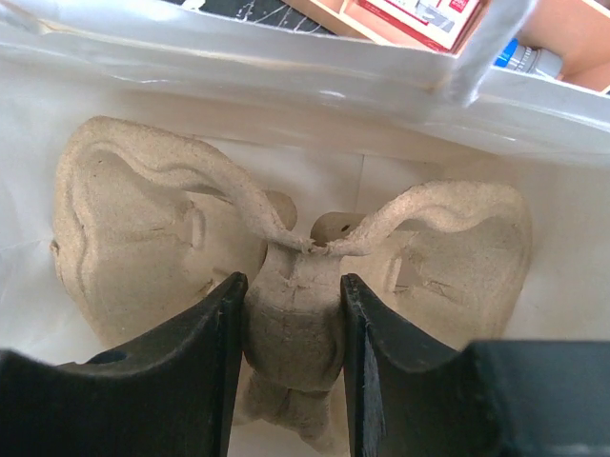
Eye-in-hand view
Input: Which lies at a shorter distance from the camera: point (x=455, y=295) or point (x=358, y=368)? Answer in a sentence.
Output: It looks like point (x=358, y=368) is nearer.
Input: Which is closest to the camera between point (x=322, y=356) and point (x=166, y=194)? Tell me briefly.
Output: Going with point (x=322, y=356).
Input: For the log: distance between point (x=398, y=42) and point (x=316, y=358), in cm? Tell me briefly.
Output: Straight line: 23.7 cm.
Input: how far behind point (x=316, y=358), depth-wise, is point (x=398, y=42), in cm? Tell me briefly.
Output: 15.9 cm more distance.
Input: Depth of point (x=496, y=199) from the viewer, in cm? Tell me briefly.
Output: 12.9 cm from the camera.
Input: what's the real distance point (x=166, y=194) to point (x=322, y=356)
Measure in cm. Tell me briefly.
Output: Roughly 9.0 cm.
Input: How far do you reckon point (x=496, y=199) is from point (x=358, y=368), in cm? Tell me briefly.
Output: Somewhere around 7.4 cm.
